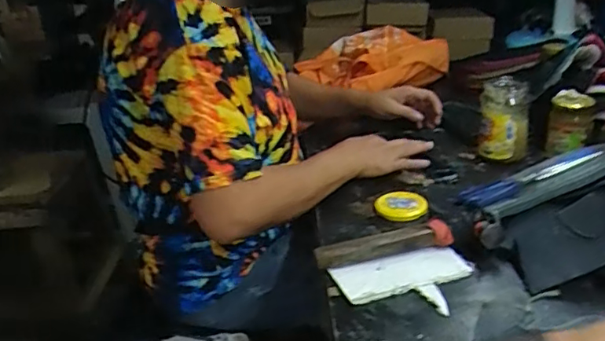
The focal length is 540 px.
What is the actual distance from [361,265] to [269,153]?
25.5cm

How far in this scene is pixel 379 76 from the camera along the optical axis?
1.108 m

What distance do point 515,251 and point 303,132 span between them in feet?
1.747

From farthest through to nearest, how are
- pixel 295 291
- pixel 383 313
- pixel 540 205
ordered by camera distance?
pixel 295 291
pixel 540 205
pixel 383 313

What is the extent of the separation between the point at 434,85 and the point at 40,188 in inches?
43.72

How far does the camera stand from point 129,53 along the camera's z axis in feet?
2.602

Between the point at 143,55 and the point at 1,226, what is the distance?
1.048m

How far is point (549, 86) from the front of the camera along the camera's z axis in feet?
2.844

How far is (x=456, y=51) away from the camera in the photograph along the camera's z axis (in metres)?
1.669

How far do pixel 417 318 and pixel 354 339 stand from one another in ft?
0.238

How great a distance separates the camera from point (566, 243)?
1.964 ft

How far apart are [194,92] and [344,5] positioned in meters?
1.077

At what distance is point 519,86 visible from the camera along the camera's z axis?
816mm

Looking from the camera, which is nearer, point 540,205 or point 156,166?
point 540,205

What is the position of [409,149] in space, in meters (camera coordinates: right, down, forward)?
(0.169, -0.033, 0.853)

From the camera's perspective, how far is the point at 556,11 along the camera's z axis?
64.28 inches

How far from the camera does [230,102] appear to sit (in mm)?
702

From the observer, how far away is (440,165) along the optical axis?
0.856m

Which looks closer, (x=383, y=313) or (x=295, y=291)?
(x=383, y=313)

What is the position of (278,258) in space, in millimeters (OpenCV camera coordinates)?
(-37, 136, 836)

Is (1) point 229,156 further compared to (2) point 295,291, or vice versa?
(2) point 295,291

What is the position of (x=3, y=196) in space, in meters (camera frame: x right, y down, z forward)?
(-0.818, 0.070, 1.484)

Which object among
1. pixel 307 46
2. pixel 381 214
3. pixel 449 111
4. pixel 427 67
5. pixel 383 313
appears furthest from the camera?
pixel 307 46
